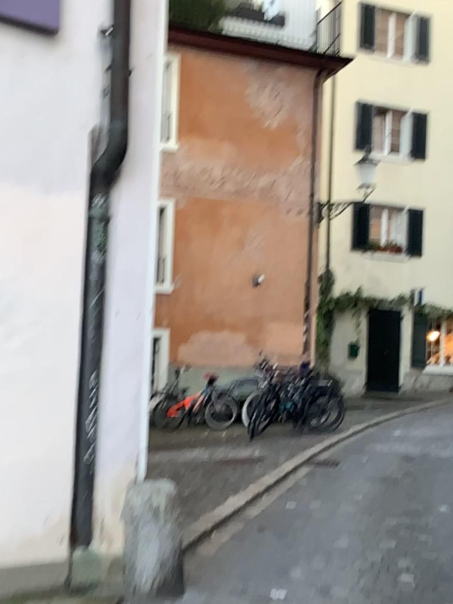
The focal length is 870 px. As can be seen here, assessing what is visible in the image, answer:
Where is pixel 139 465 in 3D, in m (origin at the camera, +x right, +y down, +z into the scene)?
(-0.44, 0.82, 4.32)

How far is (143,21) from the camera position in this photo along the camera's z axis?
447 centimetres

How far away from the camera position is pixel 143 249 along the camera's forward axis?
4.37 m

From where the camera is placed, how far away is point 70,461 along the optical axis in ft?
13.5

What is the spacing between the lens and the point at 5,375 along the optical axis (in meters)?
3.93

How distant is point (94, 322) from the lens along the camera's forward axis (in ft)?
13.9

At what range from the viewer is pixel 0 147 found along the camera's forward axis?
3.99 metres

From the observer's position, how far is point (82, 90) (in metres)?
4.26

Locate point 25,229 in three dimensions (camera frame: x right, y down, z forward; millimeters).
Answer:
(-921, -330, 4040)

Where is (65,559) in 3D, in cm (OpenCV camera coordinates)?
(-76, 121, 404)

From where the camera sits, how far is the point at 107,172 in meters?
4.30

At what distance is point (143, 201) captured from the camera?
439 cm

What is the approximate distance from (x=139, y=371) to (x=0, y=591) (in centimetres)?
121
